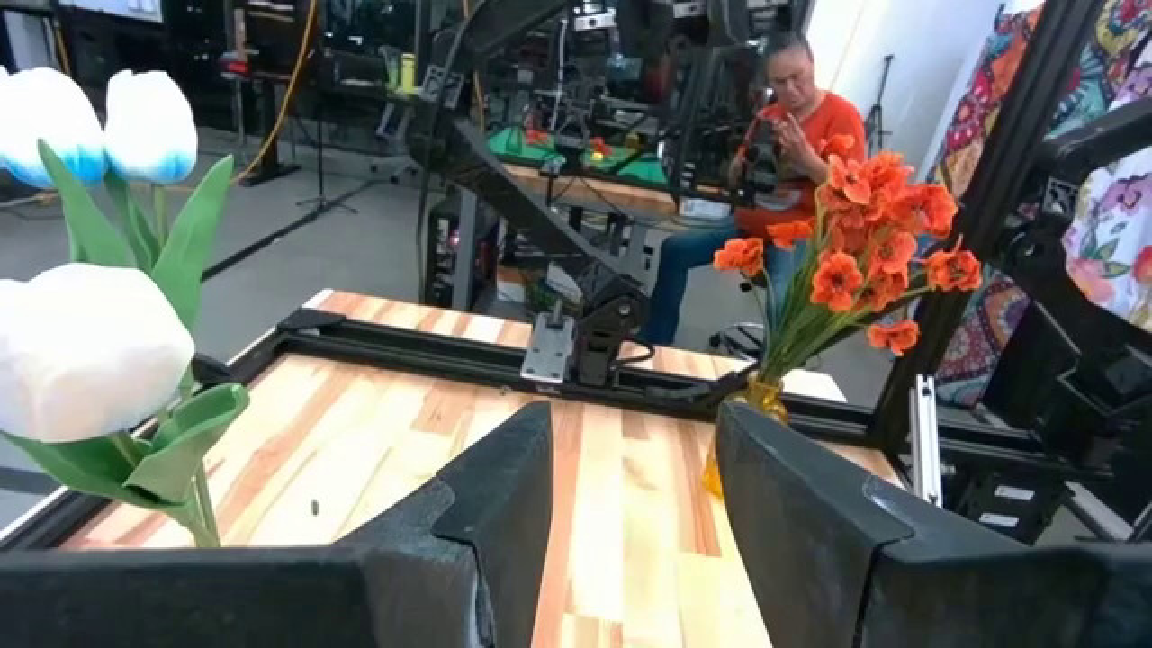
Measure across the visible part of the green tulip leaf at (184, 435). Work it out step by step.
Physical size ≈ 1.3 cm
Opposite edges: (164, 423), (208, 450)
Size in the image = sqrt((208 - 164)^2 + (450 - 423)^2) = 52 px
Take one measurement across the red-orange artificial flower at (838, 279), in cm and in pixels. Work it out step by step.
Physical size ≈ 3.6 cm
Opposite edges: (827, 305), (849, 255)
Size in the image = sqrt((849 - 827)^2 + (305 - 255)^2) = 55 px
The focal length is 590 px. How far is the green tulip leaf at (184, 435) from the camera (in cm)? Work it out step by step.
Distance = focal length * physical size / size in the image = 590 * 1.3 / 52 = 14.8 cm
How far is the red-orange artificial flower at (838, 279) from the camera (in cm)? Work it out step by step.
Distance = focal length * physical size / size in the image = 590 * 3.6 / 55 = 38.6 cm
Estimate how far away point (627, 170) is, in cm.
211.0
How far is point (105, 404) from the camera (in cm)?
11.7
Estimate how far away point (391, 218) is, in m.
3.94
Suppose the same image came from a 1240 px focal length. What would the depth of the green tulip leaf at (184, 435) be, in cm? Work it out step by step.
Distance = focal length * physical size / size in the image = 1240 * 1.3 / 52 = 31.0 cm
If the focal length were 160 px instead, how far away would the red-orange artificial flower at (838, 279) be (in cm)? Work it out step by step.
Distance = focal length * physical size / size in the image = 160 * 3.6 / 55 = 10.5 cm
